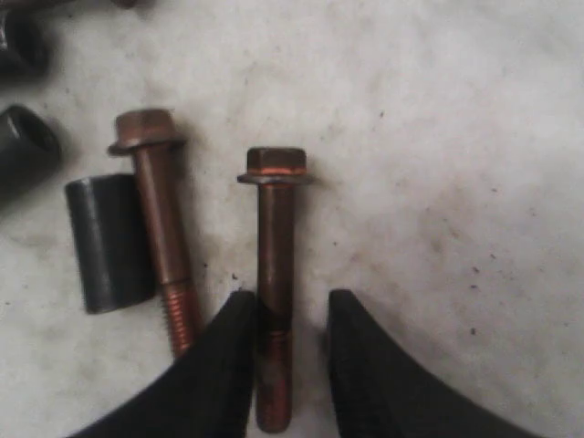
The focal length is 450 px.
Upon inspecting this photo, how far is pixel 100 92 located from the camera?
13.0 cm

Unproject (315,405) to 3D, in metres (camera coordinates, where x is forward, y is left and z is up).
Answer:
(0.122, -0.006, -0.056)

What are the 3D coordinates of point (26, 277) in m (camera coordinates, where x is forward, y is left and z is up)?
(0.130, 0.076, -0.023)

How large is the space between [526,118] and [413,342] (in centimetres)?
6.7

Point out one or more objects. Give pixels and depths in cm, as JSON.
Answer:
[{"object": "sleeve", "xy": [110, 245], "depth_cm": 11.5}]

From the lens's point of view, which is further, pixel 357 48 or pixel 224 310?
pixel 357 48

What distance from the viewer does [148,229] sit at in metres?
0.12

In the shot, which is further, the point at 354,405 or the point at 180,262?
the point at 180,262

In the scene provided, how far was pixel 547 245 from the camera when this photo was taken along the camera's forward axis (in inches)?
4.68

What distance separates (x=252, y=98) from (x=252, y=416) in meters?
0.09

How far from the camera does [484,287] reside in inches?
4.72

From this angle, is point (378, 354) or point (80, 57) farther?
point (80, 57)

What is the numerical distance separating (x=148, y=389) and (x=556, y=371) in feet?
0.34

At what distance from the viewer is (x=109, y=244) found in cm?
11.5

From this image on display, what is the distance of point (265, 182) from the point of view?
0.11 meters

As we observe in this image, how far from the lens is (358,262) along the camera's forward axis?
4.83 inches

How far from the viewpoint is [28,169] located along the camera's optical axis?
0.12 m

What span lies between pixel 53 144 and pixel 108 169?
1.6 centimetres
